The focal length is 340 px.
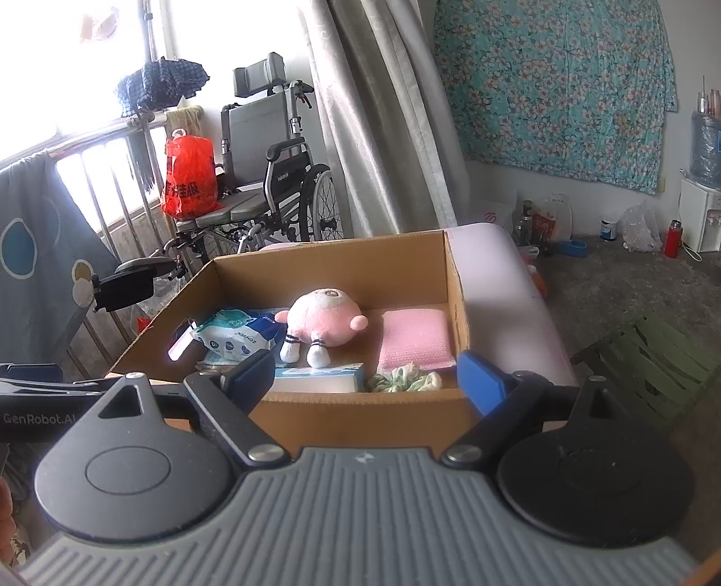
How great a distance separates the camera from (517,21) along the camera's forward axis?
43.08 inches

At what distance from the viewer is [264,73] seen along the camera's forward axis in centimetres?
144.7

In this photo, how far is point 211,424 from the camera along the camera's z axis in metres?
0.068

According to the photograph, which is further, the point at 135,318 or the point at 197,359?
the point at 135,318

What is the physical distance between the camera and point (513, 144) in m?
1.421

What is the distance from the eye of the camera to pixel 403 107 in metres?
0.895

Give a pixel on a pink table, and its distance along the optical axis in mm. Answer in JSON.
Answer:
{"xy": [500, 279], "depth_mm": 551}

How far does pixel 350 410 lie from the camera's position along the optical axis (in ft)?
0.650

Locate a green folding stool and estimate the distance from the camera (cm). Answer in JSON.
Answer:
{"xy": [648, 360], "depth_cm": 54.0}

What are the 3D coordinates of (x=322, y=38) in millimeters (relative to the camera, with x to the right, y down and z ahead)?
(-128, -728, 808)

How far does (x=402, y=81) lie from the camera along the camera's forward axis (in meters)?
0.854

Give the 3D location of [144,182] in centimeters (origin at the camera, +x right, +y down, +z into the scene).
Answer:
(-120.5, -53.7, 148.7)

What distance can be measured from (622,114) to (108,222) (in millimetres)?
2642

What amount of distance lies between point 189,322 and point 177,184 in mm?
920

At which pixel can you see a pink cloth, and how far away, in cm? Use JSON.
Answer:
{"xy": [414, 336], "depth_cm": 41.5}

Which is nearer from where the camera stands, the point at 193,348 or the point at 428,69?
the point at 193,348

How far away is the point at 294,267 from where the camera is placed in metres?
0.518

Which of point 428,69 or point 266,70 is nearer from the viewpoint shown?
point 428,69

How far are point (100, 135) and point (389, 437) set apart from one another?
1.795 m

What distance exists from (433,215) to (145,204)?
1476mm

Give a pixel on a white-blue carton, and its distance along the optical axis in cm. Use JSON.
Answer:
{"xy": [320, 379], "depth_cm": 35.5}

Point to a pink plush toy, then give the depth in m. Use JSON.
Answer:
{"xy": [326, 318], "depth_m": 0.420}

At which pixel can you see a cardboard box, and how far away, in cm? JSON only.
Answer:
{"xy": [361, 417], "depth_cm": 20.1}
